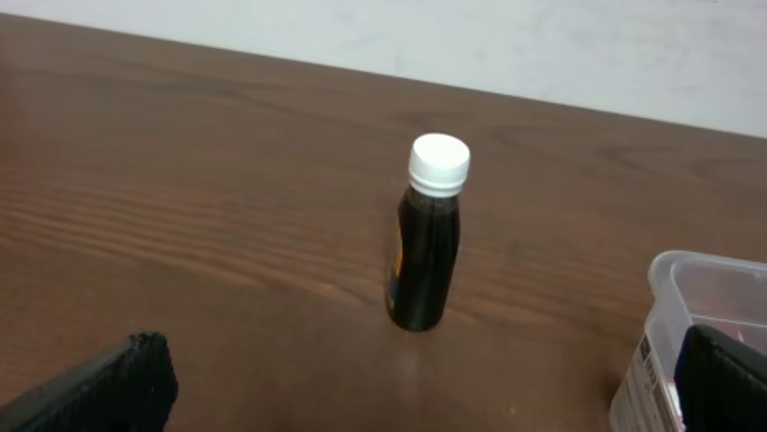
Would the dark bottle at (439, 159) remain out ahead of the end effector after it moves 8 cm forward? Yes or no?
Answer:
yes
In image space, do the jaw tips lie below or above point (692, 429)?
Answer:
above
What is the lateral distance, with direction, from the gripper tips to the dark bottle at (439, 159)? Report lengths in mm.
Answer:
right by 13 mm
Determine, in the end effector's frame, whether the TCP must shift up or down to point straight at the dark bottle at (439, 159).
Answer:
down
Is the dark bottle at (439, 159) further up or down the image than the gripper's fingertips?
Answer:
up
